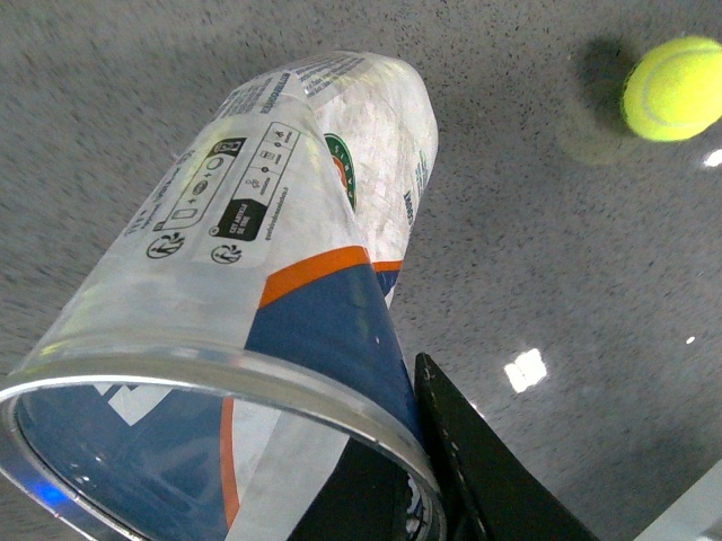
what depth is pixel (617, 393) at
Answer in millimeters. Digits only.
344
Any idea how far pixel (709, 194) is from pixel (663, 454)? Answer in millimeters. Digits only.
220
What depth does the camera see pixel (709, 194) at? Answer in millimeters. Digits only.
380
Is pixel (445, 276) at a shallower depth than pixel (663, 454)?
yep
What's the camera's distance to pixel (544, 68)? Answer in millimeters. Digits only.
331
